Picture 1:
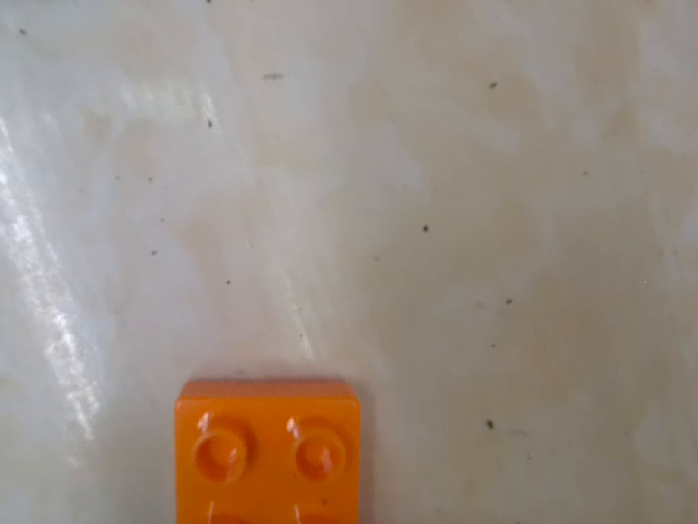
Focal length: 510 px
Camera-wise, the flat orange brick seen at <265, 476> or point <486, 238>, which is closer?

the flat orange brick seen at <265, 476>

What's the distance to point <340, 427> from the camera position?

about 8.8 centimeters

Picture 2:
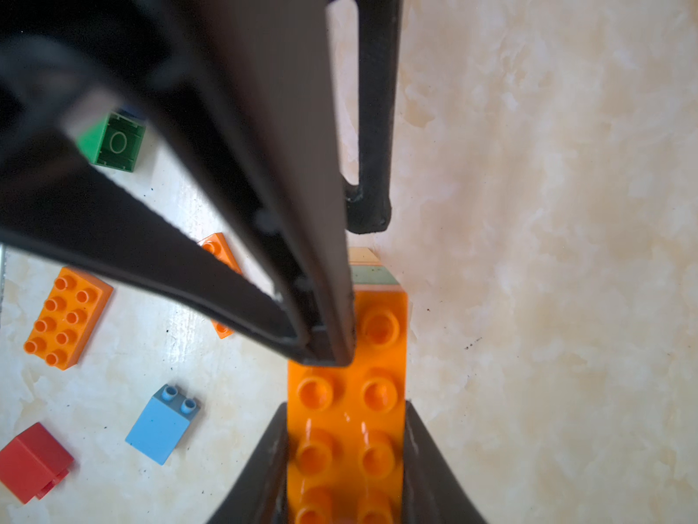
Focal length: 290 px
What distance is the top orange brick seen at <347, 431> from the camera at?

about 7.4 centimeters

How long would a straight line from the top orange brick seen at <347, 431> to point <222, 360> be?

about 17.7 centimeters

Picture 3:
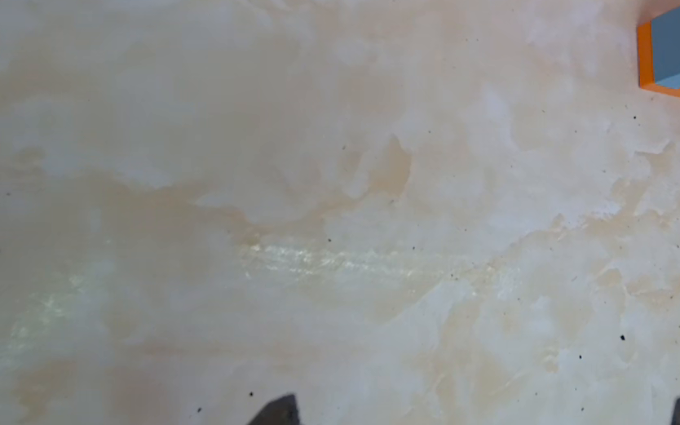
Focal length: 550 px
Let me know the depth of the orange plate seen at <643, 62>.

about 23.7 centimeters

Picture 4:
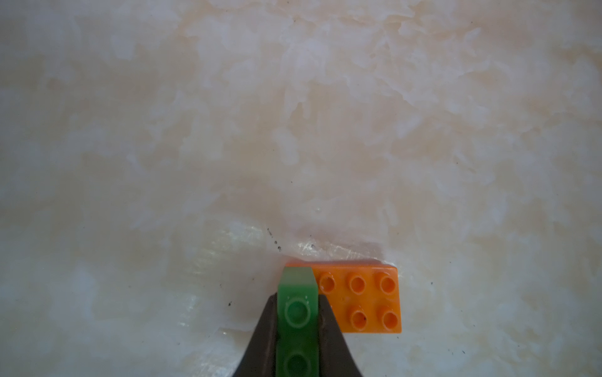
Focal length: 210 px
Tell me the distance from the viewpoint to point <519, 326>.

about 12.6 centimeters

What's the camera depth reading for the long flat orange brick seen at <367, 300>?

about 11.0 centimeters

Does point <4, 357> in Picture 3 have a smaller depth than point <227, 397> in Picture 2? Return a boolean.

true

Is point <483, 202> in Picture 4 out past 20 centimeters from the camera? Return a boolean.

false

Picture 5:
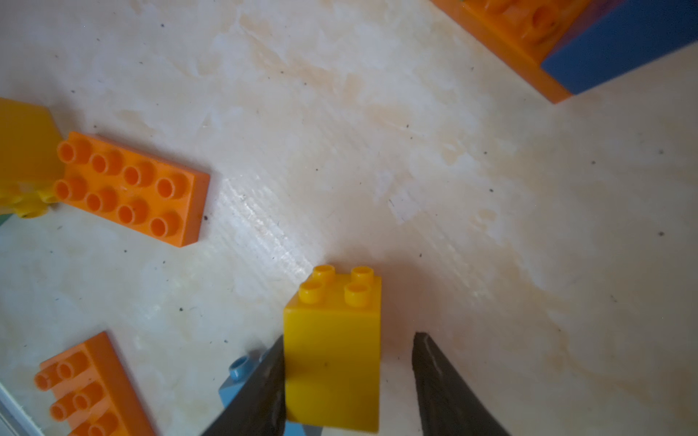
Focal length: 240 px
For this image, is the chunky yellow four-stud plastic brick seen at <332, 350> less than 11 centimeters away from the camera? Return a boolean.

true

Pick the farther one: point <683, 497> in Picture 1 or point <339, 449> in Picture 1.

point <683, 497> in Picture 1

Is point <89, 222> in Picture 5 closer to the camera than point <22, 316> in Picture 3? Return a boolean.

true

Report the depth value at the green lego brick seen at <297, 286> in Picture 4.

about 7.4 centimeters

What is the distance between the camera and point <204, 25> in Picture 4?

about 14.5 centimeters

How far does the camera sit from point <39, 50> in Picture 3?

about 18.3 centimeters

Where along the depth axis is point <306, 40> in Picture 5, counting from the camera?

about 10.2 centimeters

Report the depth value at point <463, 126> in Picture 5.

about 9.8 centimeters

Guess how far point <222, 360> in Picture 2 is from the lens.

about 22.0 centimeters

